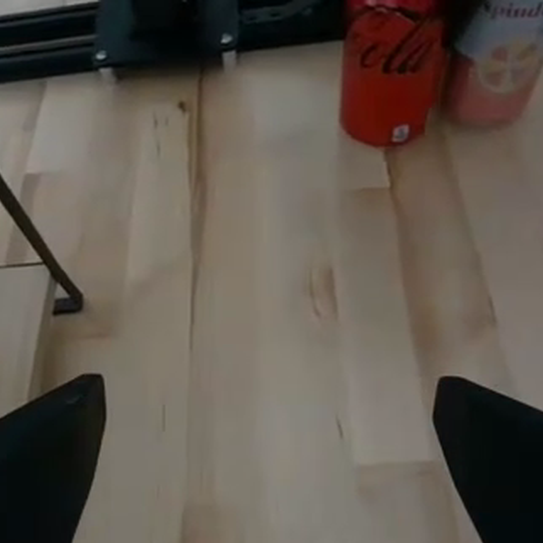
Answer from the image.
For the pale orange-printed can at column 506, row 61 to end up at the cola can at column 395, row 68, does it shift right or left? left
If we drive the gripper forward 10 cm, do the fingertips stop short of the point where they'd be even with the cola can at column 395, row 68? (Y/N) Y
